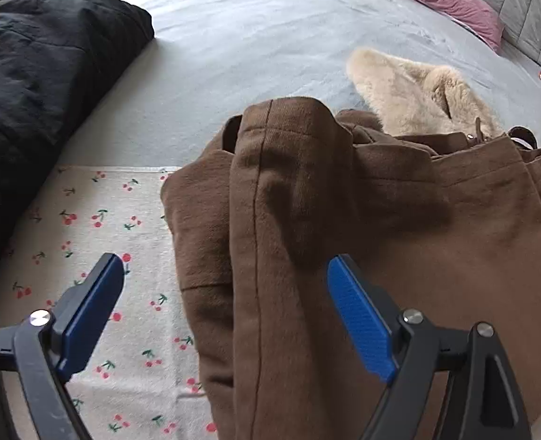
Along the viewing direction, how far away is the brown coat at pixel (400,243)? Round it.

17 cm

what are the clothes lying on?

They're on a pale grey-blue fabric surface that looks like a bed.

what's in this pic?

A two-fingered gripper with blue pads is over a brown garment with a fluffy beige part, next to a white cherry-print cloth and a black padded item on a pale grey-blue surface.

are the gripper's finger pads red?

no, they're blue

